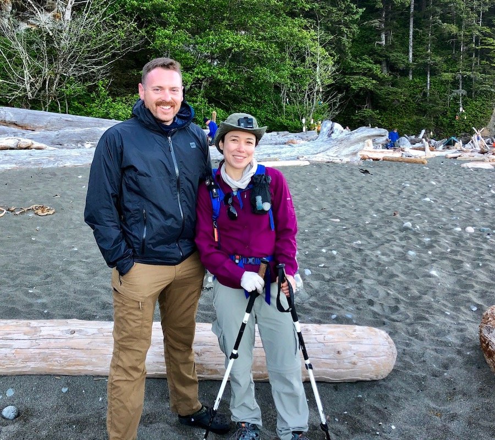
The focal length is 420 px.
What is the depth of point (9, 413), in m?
3.033
